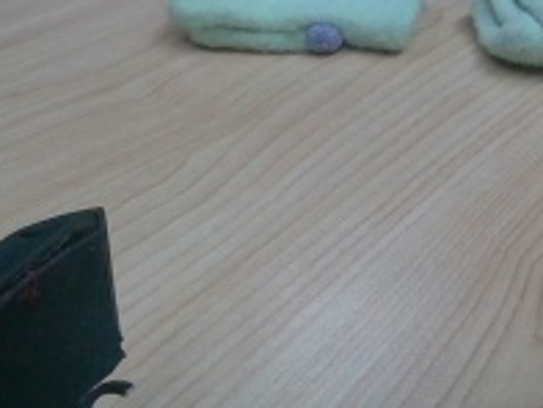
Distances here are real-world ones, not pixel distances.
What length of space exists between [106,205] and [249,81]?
8.8 centimetres

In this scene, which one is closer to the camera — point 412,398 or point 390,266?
point 412,398

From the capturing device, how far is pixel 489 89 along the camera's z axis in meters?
0.24

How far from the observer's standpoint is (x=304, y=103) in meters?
0.24

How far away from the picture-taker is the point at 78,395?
0.276 ft

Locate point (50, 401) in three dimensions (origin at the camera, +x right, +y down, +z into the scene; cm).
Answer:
(-2.7, 2.5, 7.8)

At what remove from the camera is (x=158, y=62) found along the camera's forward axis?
0.899 feet

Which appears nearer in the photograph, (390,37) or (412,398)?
(412,398)

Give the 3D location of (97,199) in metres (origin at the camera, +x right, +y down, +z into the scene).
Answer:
(-0.055, -0.001, 0.202)

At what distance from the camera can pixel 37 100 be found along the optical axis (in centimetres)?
25.6

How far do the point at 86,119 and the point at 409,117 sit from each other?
0.405 ft

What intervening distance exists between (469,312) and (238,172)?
9.2cm

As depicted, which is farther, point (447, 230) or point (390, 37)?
point (390, 37)

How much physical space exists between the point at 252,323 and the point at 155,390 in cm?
2.8

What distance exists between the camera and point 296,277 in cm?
16.8

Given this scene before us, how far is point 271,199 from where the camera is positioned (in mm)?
195

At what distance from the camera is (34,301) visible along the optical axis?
0.247ft

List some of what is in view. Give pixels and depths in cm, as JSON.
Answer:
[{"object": "green mittens", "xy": [301, 1], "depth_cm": 27.1}]
